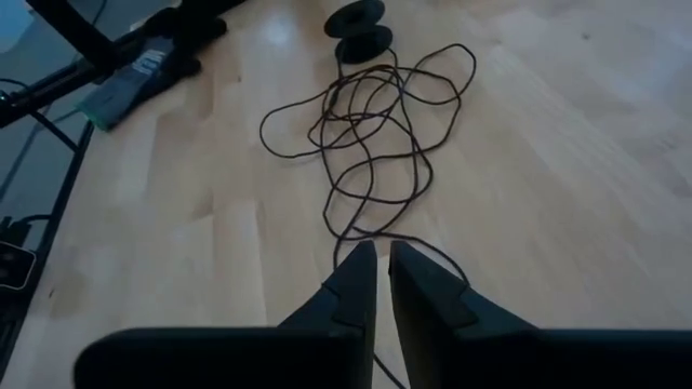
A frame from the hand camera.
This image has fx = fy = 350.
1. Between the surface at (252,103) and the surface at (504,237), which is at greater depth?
The surface at (252,103)
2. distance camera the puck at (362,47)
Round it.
15 inches
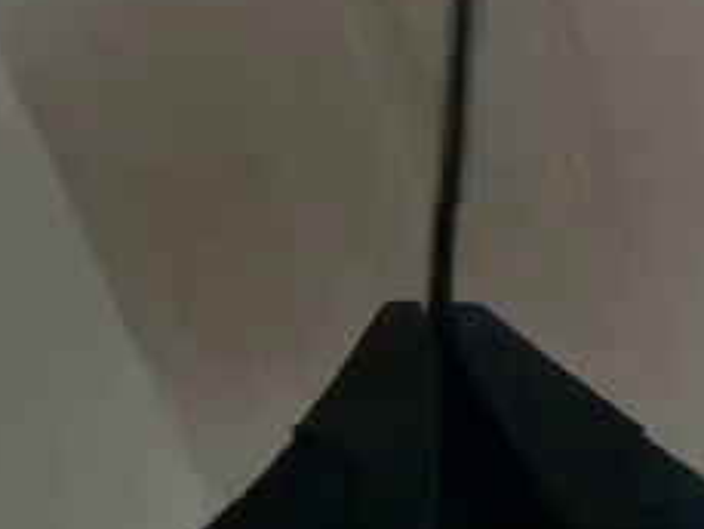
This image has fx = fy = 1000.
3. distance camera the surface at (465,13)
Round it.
5 inches
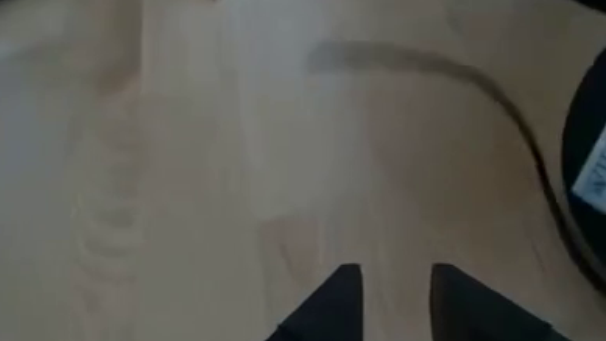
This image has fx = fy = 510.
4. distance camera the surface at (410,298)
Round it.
5 inches
